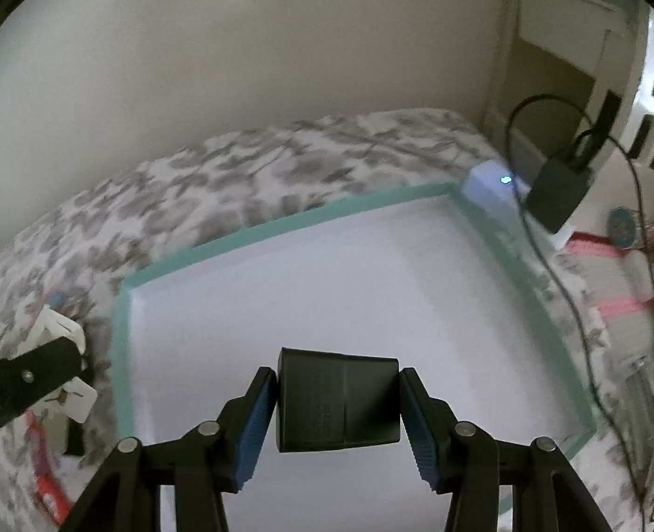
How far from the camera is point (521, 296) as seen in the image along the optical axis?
0.589 feet

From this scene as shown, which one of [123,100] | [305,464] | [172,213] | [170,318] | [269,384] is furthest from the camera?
[123,100]

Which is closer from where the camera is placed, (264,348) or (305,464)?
(305,464)

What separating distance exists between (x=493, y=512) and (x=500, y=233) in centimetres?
25.6

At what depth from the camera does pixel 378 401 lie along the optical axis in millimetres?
104

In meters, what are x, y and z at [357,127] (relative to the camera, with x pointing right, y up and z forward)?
(0.039, 0.187, 0.352)

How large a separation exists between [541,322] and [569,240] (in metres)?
0.160

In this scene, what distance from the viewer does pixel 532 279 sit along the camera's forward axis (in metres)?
0.207

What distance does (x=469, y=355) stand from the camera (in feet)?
0.566

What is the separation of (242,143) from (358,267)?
0.250 metres

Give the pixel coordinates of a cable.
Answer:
[573,307]

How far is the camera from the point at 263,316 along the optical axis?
0.198m

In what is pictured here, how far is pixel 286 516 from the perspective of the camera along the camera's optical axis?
0.121 m

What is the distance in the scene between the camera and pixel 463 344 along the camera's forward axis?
0.178 meters

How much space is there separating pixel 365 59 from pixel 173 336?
43.6 centimetres

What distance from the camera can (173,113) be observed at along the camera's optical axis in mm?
355

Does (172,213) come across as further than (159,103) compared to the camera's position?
No

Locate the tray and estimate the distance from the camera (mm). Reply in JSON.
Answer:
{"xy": [281, 230], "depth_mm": 219}

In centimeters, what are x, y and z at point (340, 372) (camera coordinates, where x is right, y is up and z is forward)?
(0.5, -4.2, 10.8)
